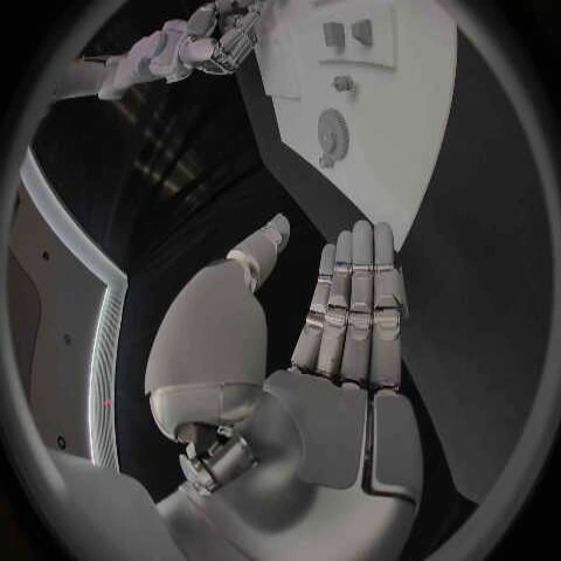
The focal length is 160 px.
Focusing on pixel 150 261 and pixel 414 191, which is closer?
pixel 414 191

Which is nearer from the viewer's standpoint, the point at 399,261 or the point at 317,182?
the point at 399,261

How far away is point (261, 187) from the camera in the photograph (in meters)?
1.269

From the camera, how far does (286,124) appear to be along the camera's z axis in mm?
272

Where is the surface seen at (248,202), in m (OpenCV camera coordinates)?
(-0.275, -0.515, 1.222)

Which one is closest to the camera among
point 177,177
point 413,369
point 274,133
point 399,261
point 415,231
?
point 415,231

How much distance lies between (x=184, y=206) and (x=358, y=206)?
1626mm

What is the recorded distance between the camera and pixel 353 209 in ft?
0.737

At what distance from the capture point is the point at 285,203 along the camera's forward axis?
43.81 inches

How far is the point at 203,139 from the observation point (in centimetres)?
105.7

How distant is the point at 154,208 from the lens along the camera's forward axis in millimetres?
1198

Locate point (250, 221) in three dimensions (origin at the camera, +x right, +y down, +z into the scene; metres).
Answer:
(-0.233, -0.357, 1.132)

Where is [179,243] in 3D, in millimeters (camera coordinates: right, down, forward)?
(-915, -273, 1236)

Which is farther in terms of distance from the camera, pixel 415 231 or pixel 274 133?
pixel 274 133

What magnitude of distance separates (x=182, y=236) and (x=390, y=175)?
1.539 metres

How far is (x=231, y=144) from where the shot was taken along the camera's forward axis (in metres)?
1.172

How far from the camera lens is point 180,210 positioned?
52.41 inches

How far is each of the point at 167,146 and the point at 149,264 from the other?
2.985 ft

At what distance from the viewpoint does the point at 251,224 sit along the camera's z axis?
1.114m

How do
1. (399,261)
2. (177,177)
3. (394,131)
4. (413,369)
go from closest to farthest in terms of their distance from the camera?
(394,131) → (399,261) → (413,369) → (177,177)

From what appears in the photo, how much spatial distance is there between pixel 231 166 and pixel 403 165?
1.521 m

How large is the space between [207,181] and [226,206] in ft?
1.032

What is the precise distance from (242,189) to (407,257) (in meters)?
1.402
